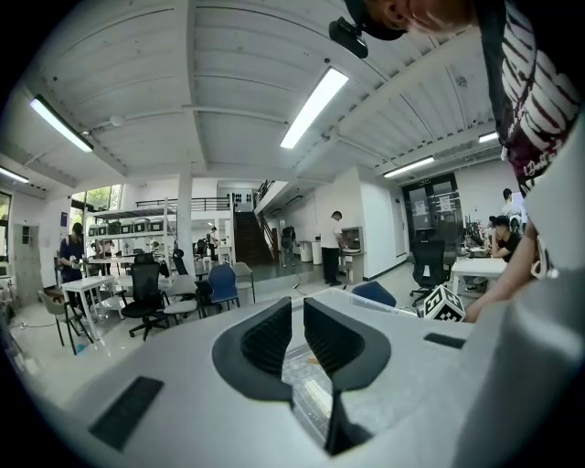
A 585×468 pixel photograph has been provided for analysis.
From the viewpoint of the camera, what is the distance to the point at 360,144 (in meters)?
2.26

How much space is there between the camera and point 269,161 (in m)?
2.75

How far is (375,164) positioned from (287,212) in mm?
3558

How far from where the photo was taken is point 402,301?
1.82m

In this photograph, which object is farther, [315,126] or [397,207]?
[397,207]

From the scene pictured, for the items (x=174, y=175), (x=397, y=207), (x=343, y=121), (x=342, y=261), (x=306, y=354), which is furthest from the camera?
(x=397, y=207)

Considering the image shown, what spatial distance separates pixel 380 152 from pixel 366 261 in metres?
2.46

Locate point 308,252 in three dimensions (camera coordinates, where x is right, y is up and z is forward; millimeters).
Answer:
(471, -664, 4321)

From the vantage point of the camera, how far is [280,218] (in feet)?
18.61

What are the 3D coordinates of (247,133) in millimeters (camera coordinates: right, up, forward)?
(-726, 1538, 1831)

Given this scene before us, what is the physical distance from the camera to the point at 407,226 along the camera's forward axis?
402.1 centimetres

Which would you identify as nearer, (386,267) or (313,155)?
(313,155)

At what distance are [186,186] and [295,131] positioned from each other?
2297mm

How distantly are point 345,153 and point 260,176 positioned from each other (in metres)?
1.89

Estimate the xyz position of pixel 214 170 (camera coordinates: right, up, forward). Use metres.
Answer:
(-1.633, 1.268, 2.472)

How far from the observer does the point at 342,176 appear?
3.34 metres

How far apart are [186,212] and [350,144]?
3.35 metres

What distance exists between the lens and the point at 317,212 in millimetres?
4288

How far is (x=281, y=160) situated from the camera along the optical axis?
2.76 meters

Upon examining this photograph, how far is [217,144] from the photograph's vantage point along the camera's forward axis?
1951mm

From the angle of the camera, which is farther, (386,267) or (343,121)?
(386,267)

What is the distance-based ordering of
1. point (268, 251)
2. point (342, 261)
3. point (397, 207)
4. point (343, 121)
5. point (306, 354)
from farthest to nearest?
1. point (268, 251)
2. point (397, 207)
3. point (342, 261)
4. point (343, 121)
5. point (306, 354)

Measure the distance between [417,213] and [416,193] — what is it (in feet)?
2.24
